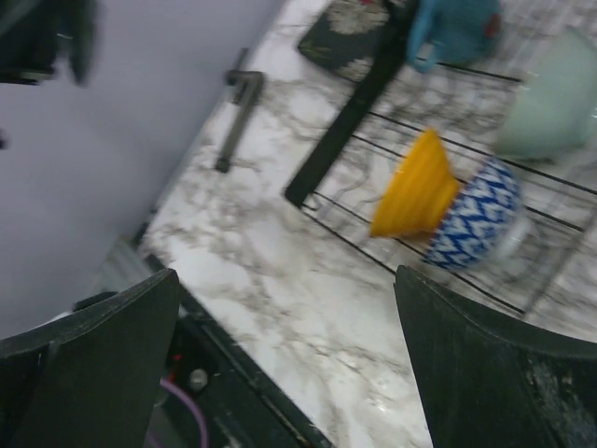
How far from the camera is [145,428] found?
113 millimetres

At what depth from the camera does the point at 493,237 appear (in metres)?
0.289

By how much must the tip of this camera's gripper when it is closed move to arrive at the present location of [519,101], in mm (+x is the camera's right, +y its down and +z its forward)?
(183, -121, 145)

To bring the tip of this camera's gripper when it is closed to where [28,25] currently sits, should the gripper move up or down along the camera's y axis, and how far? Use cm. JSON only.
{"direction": "up", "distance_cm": 14.8}

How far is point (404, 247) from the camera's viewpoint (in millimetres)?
423

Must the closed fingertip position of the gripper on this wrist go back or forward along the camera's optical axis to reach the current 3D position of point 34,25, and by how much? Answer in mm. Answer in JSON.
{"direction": "forward", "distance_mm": 86}

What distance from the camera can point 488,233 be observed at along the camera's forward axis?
0.940 ft

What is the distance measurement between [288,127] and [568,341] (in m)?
0.557

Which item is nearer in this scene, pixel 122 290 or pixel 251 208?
pixel 251 208

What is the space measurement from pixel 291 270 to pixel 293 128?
0.232 meters

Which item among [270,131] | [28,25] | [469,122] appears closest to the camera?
[28,25]

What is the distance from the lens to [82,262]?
71.5 cm

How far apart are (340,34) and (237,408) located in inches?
22.57

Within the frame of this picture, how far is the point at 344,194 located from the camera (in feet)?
1.618

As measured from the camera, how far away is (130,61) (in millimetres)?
621

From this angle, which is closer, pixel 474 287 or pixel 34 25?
pixel 34 25

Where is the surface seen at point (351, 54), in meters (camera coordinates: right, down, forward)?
(0.076, -0.261, 0.554)

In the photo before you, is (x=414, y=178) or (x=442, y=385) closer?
(x=442, y=385)

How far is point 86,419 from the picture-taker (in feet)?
0.273

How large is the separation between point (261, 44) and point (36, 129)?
0.418 meters

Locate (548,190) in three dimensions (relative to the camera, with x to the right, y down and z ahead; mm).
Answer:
(247, -35, 363)

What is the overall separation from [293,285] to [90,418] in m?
0.410

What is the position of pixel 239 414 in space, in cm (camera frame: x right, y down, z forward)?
(-8.0, 24.4, 47.0)

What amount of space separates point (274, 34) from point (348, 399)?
0.638m

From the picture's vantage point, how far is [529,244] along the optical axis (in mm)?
357

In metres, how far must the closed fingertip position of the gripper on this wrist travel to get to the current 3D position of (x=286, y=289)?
0.352

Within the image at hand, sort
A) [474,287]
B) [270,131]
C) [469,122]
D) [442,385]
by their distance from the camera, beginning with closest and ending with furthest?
[442,385]
[474,287]
[469,122]
[270,131]
